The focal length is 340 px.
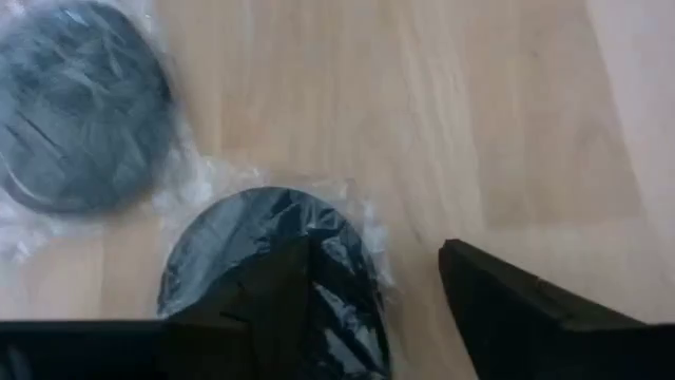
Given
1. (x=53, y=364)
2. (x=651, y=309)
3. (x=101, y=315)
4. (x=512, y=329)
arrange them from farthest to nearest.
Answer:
(x=101, y=315) → (x=651, y=309) → (x=512, y=329) → (x=53, y=364)

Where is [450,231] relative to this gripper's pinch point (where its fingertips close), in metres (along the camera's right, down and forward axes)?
(0.025, -0.006, 0.001)

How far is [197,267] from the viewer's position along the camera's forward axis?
0.109 metres

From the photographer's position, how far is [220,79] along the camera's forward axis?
5.14 inches

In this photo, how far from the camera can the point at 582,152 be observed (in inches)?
4.30

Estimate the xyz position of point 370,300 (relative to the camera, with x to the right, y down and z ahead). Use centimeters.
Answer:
(0.9, 3.2, 10.2)

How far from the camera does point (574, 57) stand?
0.115 m

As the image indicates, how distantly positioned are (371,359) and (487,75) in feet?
0.328

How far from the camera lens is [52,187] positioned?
0.121 metres

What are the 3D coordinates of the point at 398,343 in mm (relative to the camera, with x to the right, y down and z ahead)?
(18, 46, 104)

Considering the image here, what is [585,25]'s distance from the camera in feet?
0.383

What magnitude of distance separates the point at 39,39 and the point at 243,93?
0.084m

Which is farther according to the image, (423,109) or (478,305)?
(423,109)

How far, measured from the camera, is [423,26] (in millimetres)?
124

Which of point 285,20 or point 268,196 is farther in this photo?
point 285,20

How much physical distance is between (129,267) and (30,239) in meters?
0.041

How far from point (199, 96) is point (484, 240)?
11.4 cm

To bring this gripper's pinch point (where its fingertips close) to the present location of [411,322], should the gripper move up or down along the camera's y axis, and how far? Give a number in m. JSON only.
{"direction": "down", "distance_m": 0.021}

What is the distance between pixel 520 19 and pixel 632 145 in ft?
0.183

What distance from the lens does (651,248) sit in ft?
0.334

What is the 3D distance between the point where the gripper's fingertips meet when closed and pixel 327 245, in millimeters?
15

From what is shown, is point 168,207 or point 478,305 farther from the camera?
point 168,207

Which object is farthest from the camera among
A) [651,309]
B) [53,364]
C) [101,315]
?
[101,315]

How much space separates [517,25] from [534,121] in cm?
3.6

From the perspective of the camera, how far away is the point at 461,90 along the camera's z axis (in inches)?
4.65

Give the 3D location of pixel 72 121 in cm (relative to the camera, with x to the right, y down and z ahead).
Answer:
(-9.8, -2.6, 12.5)

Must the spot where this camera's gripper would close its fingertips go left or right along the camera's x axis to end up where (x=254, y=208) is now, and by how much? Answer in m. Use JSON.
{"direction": "left", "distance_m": 0.037}
